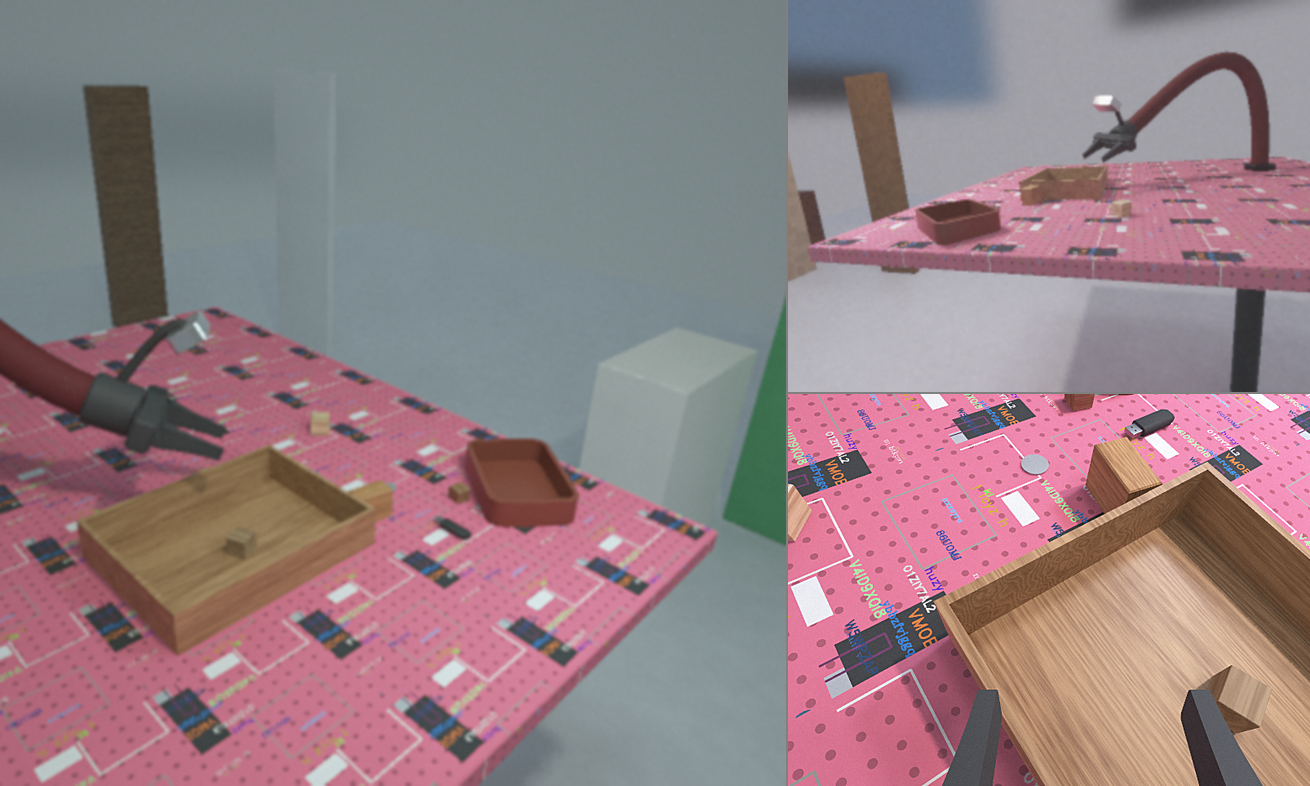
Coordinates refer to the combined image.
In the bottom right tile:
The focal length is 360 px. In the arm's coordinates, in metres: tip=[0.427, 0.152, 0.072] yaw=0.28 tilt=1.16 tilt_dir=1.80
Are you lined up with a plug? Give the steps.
Plug: pixel (1149, 423)
Spot straight below the gripper: (1062, 736)
Offset right in the image ≈ 0.080 m
Offset up in the image ≈ 0.271 m
Image right, in the arm's axes = (cos(yaw), sin(yaw)) = (cos(0.28), sin(0.28)) = (0.961, 0.276)
Image up, in the arm's axes = (-sin(yaw), cos(yaw)) = (-0.276, 0.961)
Move = offset right × image right + offset up × image up = 0.080 × (0.961, 0.276) + 0.271 × (-0.276, 0.961) = (0.002, 0.283) m
Target = tip + move = (0.427, 0.152) + (0.002, 0.283) = (0.429, 0.435) m
Distance to move = √(0.002² + 0.283²) = 0.283 m
Lined up (within 0.02 m)? 0.283 ≥ 0.02, so no
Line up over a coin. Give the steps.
Coin: pixel (1035, 465)
Spot straight below the gripper: (1062, 736)
Offset right in the image ≈ -0.024 m
Offset up in the image ≈ 0.215 m
Image right, in the arm's axes = (cos(yaw), sin(yaw)) = (cos(0.28), sin(0.28)) = (0.961, 0.276)
Image up, in the arm's axes = (-sin(yaw), cos(yaw)) = (-0.276, 0.961)
Move = offset right × image right + offset up × image up = -0.024 × (0.961, 0.276) + 0.215 × (-0.276, 0.961) = (-0.082, 0.200) m
Target = tip + move = (0.427, 0.152) + (-0.082, 0.200) = (0.345, 0.352) m
Distance to move = √((-0.082)² + 0.200²) = 0.216 m
Lined up already (within 0.02 m)? 0.216 ≥ 0.02, so no
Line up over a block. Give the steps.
Block: pixel (1240, 698)
Spot straight below the gripper: (1062, 736)
Offset right in the image ≈ 0.096 m
Offset up in the image ≈ 0.018 m
Image right, in the arm's axes = (cos(yaw), sin(yaw)) = (cos(0.28), sin(0.28)) = (0.961, 0.276)
Image up, in the arm's axes = (-sin(yaw), cos(yaw)) = (-0.276, 0.961)
Move = offset right × image right + offset up × image up = 0.096 × (0.961, 0.276) + 0.018 × (-0.276, 0.961) = (0.087, 0.044) m
Target = tip + move = (0.427, 0.152) + (0.087, 0.044) = (0.514, 0.196) m
Distance to move = √(0.087² + 0.044²) = 0.097 m
Lined up already (within 0.02 m)? 0.097 ≥ 0.02, so no
